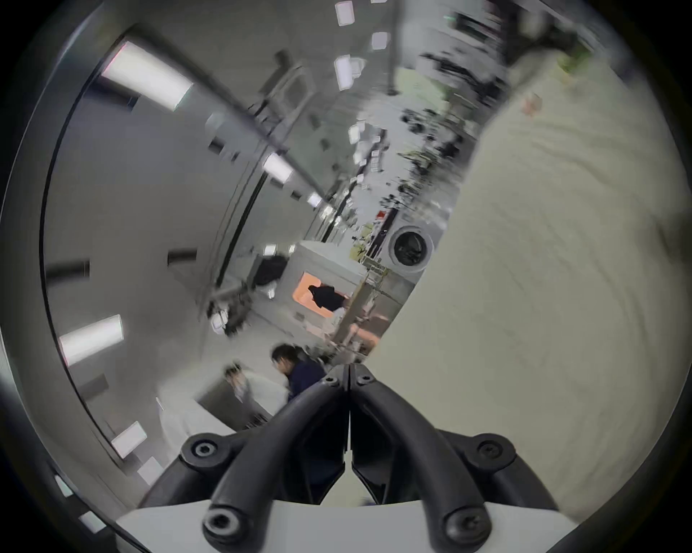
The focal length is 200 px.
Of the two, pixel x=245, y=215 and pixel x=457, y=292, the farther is pixel x=245, y=215.
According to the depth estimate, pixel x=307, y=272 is 7.23m from the camera.
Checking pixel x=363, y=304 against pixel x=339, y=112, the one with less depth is pixel x=363, y=304.
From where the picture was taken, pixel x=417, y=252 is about 2.14m away.
